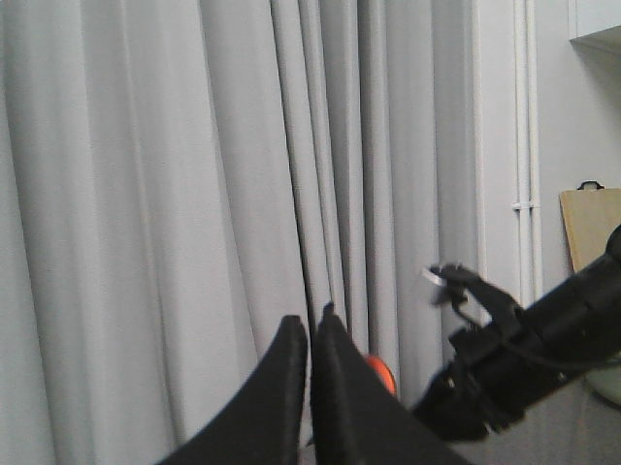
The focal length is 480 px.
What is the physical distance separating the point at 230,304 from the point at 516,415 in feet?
1.383

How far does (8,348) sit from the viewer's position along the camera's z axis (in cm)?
52.4

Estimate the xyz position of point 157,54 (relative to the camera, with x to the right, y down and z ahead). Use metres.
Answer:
(-0.203, -0.211, 0.639)

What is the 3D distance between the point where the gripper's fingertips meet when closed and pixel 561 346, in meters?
0.260

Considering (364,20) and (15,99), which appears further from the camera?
(364,20)

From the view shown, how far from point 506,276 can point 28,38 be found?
37.56 inches

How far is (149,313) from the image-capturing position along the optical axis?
2.090 feet

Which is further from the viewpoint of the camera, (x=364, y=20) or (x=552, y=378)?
(x=364, y=20)

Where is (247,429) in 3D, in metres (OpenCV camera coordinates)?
(-0.009, 0.030, 0.067)

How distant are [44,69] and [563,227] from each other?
1093mm

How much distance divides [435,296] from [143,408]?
0.442m

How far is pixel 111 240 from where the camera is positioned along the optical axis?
595mm

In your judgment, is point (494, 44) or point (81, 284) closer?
point (81, 284)

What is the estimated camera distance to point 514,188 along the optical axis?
1061mm

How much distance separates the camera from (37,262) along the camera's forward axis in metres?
0.576

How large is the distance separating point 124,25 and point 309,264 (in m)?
0.435

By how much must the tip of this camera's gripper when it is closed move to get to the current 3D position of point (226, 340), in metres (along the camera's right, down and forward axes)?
(-0.117, 0.145, 0.553)

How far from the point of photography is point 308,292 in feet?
2.612

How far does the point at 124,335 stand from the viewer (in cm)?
60.1

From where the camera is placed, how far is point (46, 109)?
1.890 feet

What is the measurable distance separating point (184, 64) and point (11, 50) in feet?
0.648

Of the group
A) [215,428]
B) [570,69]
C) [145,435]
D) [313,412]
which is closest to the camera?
[215,428]

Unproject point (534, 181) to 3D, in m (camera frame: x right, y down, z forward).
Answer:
(0.495, -0.070, 1.070)

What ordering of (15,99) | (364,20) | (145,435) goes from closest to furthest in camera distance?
1. (15,99)
2. (145,435)
3. (364,20)

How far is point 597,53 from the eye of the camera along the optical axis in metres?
1.208

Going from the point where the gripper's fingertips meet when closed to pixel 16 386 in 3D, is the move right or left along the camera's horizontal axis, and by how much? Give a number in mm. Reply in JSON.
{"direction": "left", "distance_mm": 323}

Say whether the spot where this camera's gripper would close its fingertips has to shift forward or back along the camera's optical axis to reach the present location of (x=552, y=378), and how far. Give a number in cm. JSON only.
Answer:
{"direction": "forward", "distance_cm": 19.8}
